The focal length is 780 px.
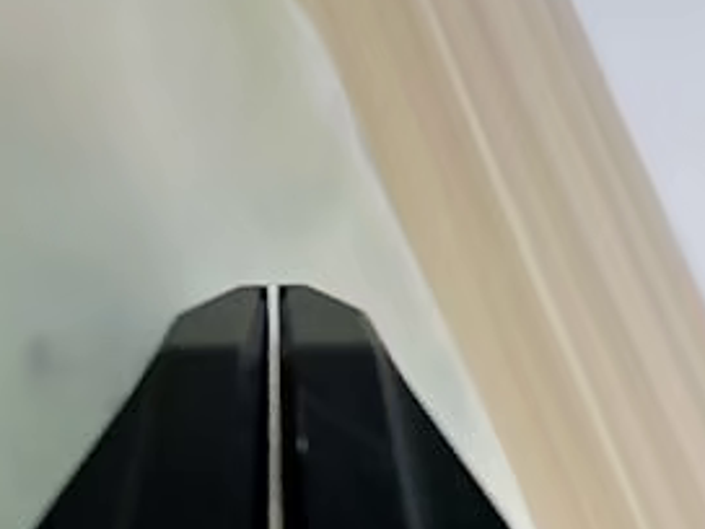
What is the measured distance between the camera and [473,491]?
0.221ft

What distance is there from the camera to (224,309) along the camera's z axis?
0.082m

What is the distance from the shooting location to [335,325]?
0.079 m

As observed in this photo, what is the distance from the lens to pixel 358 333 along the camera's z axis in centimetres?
7.8
